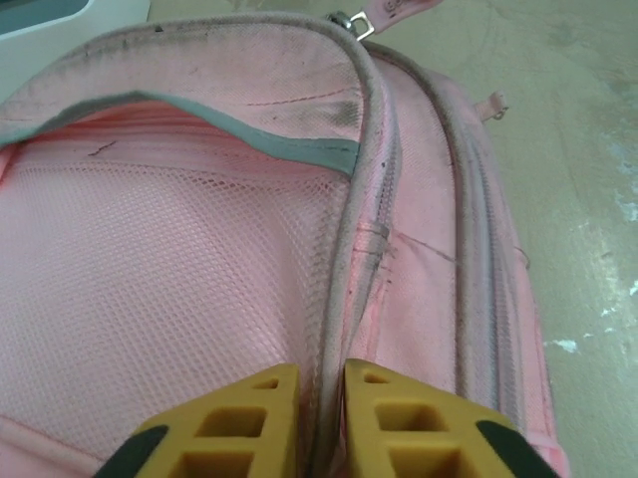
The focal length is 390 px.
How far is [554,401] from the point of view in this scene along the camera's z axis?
171mm

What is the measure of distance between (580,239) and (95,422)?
226 millimetres

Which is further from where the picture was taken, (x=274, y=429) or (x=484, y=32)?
(x=484, y=32)

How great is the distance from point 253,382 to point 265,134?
7.5 cm

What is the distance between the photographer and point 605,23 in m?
0.259

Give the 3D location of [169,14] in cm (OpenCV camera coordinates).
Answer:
(-14.8, -22.7, 39.2)

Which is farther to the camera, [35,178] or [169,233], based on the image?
[35,178]

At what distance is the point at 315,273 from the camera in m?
0.101

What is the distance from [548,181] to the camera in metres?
0.218

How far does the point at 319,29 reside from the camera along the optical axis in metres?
0.118

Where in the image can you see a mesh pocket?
(169, 269)

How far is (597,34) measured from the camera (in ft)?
0.843

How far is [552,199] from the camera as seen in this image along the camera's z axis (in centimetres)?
21.3

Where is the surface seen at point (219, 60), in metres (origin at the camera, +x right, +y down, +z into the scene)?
(-0.033, -0.060, 0.132)

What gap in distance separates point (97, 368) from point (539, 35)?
324 mm

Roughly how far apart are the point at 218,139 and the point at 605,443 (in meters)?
0.197

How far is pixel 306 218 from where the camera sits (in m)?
0.110

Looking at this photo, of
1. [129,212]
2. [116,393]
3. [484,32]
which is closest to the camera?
[116,393]
